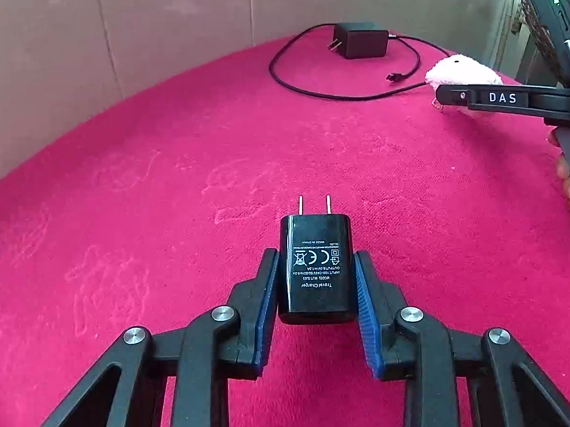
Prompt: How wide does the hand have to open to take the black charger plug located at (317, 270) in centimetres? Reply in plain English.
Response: Approximately 2.8 cm.

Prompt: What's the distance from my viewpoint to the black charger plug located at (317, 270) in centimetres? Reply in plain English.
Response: 10.7 cm.

